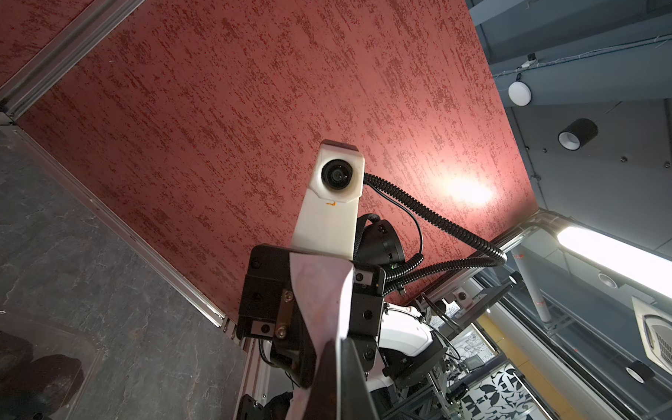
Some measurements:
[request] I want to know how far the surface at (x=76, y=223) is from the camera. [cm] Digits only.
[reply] 48.8
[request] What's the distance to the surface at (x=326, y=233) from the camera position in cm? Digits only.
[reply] 17.8
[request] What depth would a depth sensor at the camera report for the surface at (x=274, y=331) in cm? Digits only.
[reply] 16.0
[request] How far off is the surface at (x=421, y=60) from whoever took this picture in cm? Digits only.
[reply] 61.7
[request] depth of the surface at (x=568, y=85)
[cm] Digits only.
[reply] 205.9
